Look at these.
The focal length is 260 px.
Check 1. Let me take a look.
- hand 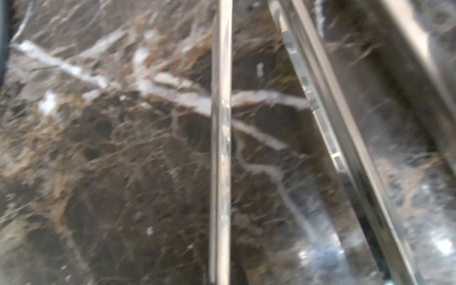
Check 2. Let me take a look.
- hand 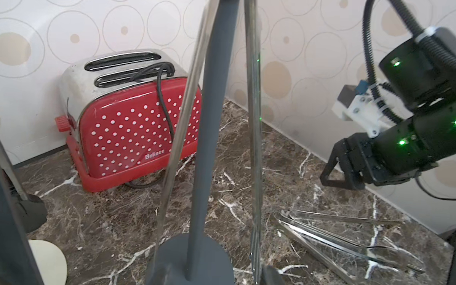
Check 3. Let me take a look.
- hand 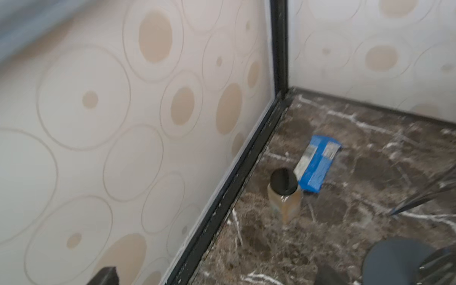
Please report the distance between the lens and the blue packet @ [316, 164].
52.1 cm
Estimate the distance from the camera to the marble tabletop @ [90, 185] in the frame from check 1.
10.0 cm
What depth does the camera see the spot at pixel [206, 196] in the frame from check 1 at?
10.0 cm
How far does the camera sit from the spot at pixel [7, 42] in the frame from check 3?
17.2 cm
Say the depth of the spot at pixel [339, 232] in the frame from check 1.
9.9 cm
